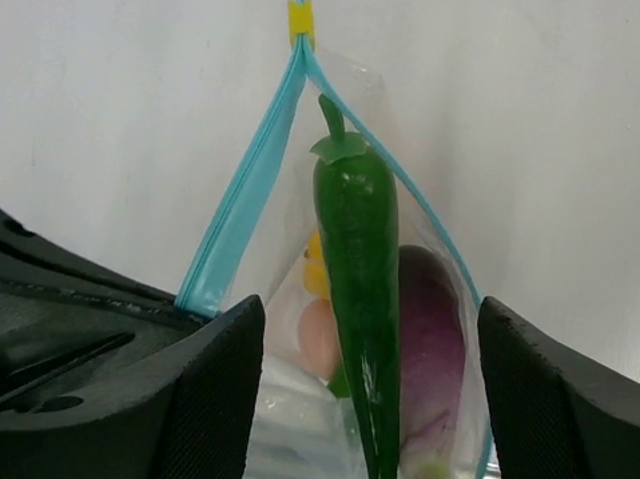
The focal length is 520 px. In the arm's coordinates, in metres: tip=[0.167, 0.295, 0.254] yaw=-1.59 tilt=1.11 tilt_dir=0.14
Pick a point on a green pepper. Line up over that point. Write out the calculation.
Green pepper: pixel (369, 335)
Where the gripper would land: (479, 367)
Error right in the image ~ -0.025 m
Error up in the image ~ 0.009 m
Image right, in the arm's axes = (cos(yaw), sin(yaw)) = (cos(-1.59), sin(-1.59)) = (-0.019, -1.000)
Image up, in the arm's axes = (-sin(yaw), cos(yaw)) = (1.000, -0.019)
Move = error right * image right + error up * image up = -0.025 * (-0.019, -1.000) + 0.009 * (1.000, -0.019) = (0.009, 0.025) m
New position = tip + move = (0.167, 0.295) + (0.009, 0.025) = (0.176, 0.320) m
Length of the move = sqrt(0.009**2 + 0.025**2) = 0.027 m
Lined up before the move (within 0.02 m)? 0.027 >= 0.02, so no
